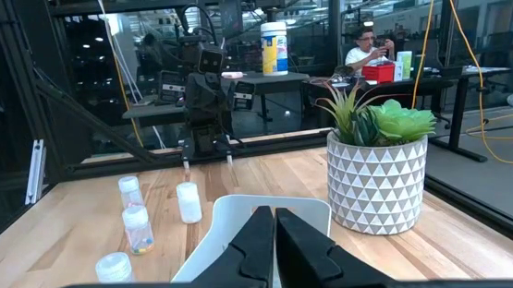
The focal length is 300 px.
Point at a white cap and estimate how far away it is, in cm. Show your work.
Position in the image: (112, 267)
Edge pixels: (95, 268), (130, 266)
Size in pixels = √((130 − 95)² + (268 − 266)²) = 35 px
Actual size ≈ 3.4 cm
Depth = focal length × actual size / size in pixels = 300 × 3.4 / 35 = 29.1 cm
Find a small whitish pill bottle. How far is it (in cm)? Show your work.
Position in the image: (135, 216)
Edge pixels: (132, 207), (144, 252)
Size in pixels = √((144 − 132)² + (252 − 207)²) = 47 px
Actual size ≈ 6.7 cm
Depth = focal length × actual size / size in pixels = 300 × 6.7 / 47 = 42.8 cm
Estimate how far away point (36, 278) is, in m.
0.387
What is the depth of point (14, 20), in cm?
60.0
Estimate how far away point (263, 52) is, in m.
1.348
